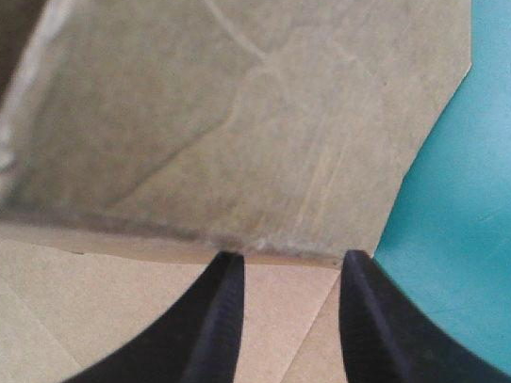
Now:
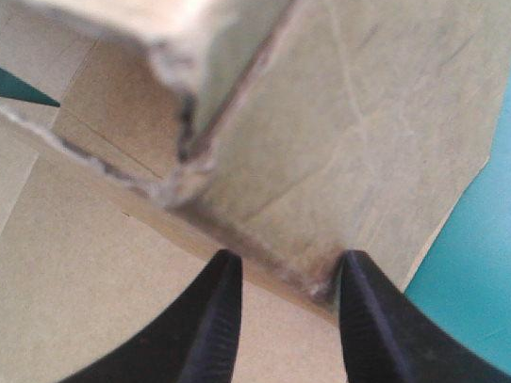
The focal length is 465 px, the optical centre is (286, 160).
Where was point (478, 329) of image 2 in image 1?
[474, 216]
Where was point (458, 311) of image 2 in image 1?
[453, 200]
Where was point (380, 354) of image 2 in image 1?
on the gripper
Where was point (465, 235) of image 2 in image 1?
[457, 122]
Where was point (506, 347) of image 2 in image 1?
[504, 230]
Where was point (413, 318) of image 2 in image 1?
on the gripper
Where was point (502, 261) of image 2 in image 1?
[497, 143]
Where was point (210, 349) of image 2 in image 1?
on the gripper
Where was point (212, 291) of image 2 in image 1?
on the gripper
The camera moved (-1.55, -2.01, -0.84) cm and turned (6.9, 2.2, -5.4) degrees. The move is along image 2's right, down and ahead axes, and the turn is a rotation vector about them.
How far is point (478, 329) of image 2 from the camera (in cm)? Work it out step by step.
In image 1: (474, 216)
Lens distortion: small
Corrected for the turn = (474, 216) rotated by (-6.9, -2.2, 5.4) degrees = (449, 290)
Disparity in y = 290 - 329 = -39 px
Pixels from centre = 290 - 160 = 130 px
Depth = (focal length * move down - pixels from centre * move ahead) / disparity = (465 * (-2.01) - 130 * (-0.84)) / (-39) = (-934.65 - (-109.2)) / (-39) = -825.45 / (-39) = 21.2 cm
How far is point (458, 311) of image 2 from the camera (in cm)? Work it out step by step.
In image 1: (453, 200)
Lens distortion: small
Corrected for the turn = (453, 200) rotated by (-6.9, -2.2, 5.4) degrees = (429, 271)
Disparity in y = 271 - 311 = -40 px
Pixels from centre = 271 - 160 = 111 px
Depth = (focal length * move down - pixels from centre * move ahead) / disparity = (465 * (-2.01) - 111 * (-0.84)) / (-40) = (-934.65 - (-93.24)) / (-40) = -841.41 / (-40) = 21.0 cm
